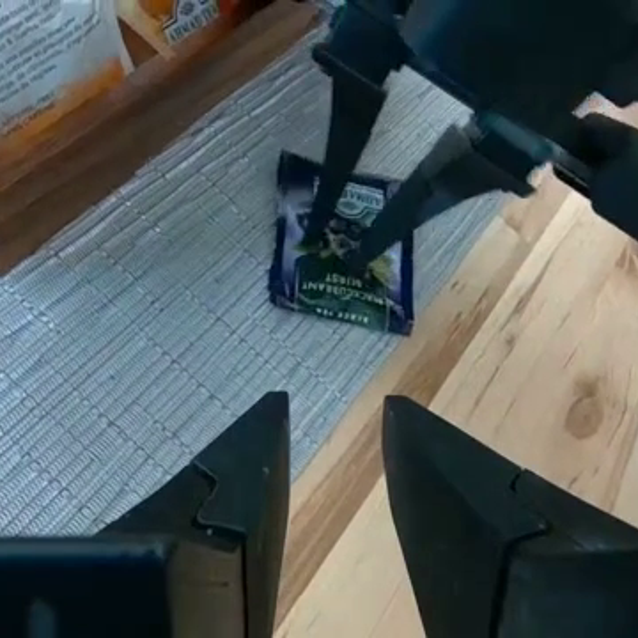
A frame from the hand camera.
Query: right or left: gripper position relative to the brown wooden tray seen at <61, 132> in the photo?
Result: Right
Query: If someone dragged the brown wooden tray seen at <61, 132> to the dark tea packet seen at <342, 266>, would that drag bring the object closer to the camera or farther from it?
Result: Farther
Query: In this photo, with respect to the dark tea packet seen at <342, 266>, does the brown wooden tray seen at <61, 132> appear left or right?
Result: Left
